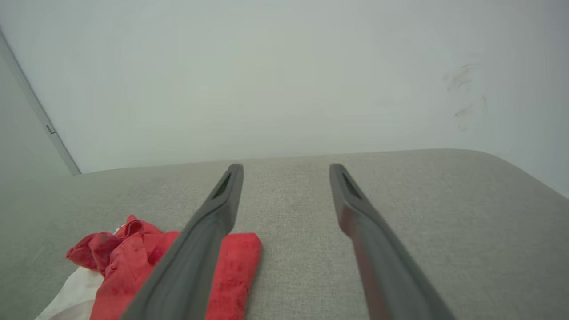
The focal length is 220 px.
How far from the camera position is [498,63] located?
517 millimetres

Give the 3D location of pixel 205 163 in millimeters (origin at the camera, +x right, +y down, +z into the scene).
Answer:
(-193, 15, 536)

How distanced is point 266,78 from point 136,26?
0.406 m

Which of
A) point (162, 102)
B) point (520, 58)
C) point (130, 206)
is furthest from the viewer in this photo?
point (162, 102)

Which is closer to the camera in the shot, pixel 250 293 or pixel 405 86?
pixel 250 293

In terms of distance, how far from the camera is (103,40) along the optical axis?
25.49 inches

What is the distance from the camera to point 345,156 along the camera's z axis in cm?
46.6

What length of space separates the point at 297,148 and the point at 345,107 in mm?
191

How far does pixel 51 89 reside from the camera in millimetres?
758

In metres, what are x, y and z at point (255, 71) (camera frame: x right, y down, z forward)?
(-0.078, -0.243, 0.620)

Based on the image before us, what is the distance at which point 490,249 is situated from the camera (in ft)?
0.740

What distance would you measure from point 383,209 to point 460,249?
0.093 meters

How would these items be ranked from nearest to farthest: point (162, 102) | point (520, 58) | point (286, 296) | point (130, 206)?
point (286, 296), point (130, 206), point (520, 58), point (162, 102)

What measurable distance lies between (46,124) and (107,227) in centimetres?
85.3

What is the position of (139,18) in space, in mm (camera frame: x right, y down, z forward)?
(-410, -397, 603)

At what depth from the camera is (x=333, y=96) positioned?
618 mm

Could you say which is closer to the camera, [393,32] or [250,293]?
[250,293]

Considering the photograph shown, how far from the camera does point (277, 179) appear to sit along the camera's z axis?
0.403 meters

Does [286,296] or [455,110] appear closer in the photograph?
[286,296]

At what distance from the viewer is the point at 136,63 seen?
66.4 centimetres

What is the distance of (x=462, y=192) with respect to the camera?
312mm

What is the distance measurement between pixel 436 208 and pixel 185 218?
360mm

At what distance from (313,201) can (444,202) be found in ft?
0.597
